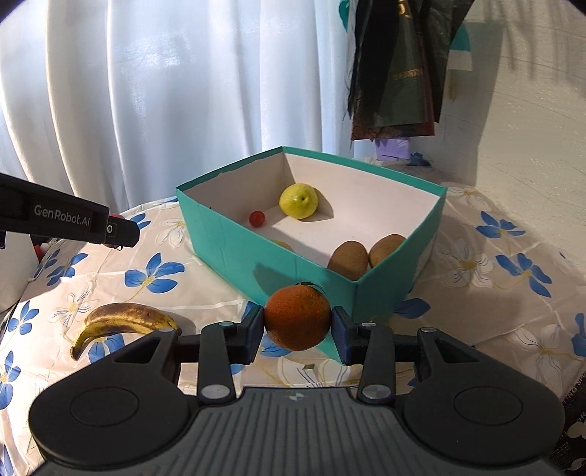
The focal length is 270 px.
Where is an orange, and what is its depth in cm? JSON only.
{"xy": [297, 317], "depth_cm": 12.1}
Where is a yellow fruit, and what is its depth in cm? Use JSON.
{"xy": [299, 200], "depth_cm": 41.9}
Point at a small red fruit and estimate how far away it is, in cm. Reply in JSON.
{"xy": [256, 218], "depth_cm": 44.1}
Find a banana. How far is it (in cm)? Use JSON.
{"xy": [125, 322], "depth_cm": 26.7}
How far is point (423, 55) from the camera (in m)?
0.320
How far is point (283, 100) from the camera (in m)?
0.572
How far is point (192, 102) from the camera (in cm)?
52.3
